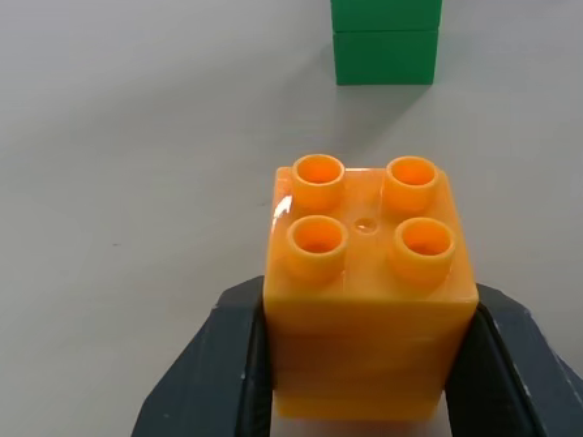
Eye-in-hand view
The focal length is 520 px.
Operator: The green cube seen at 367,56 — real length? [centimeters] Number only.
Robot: 3.3
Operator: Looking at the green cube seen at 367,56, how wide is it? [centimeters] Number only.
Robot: 1.8
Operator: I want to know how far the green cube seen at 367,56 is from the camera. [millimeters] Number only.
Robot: 170
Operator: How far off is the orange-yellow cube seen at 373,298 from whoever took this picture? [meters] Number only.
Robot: 0.076
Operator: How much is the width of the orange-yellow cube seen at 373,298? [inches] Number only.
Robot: 1.2
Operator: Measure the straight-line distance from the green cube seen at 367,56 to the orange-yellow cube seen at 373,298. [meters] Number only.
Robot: 0.120
